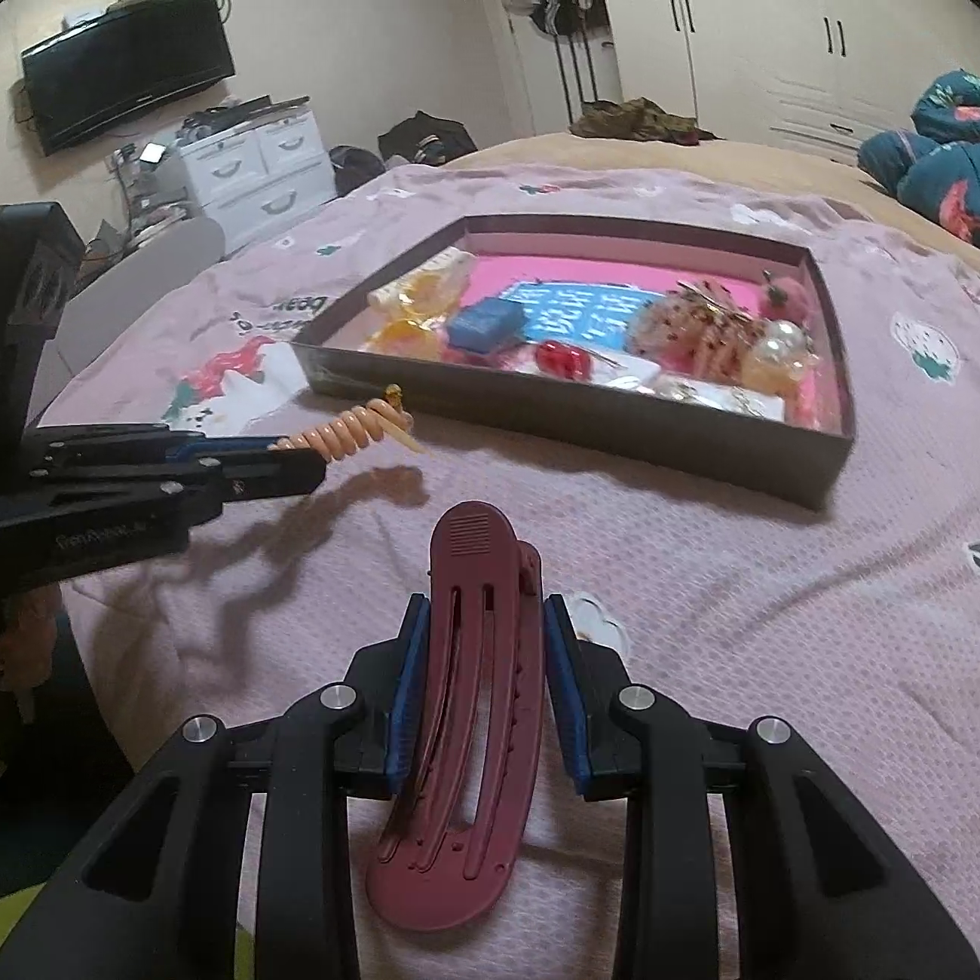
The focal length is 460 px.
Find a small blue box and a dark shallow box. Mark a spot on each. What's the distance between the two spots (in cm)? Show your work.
Small blue box: pixel (491, 325), depth ≈ 24.7 cm
Dark shallow box: pixel (785, 460), depth ≈ 15.4 cm
Gap in the image plane ≈ 14.0 cm
Depth gap = 24.7 - 15.4 = 9.3 cm
Distance = √(gap in the image plane² + depth gap²) = √(14.0² + 9.3²) = 16.8 cm
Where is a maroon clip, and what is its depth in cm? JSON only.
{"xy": [437, 872], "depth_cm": 7.2}
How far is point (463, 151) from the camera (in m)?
1.835
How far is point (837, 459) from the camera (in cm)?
14.0
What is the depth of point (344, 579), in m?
0.173
